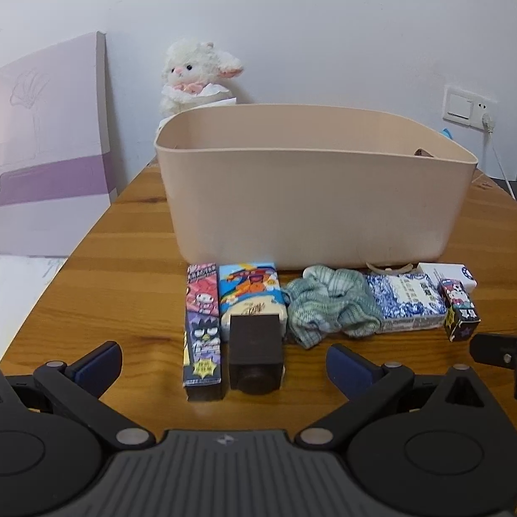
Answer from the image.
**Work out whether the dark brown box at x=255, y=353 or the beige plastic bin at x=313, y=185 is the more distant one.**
the beige plastic bin

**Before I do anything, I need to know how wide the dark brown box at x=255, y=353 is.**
0.034 m

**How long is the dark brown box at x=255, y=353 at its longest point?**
0.052 m

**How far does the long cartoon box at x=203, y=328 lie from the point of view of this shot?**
0.209 m

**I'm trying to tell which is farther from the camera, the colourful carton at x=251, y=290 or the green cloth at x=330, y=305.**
the colourful carton

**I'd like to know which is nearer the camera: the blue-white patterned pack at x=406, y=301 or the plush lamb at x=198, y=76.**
the blue-white patterned pack

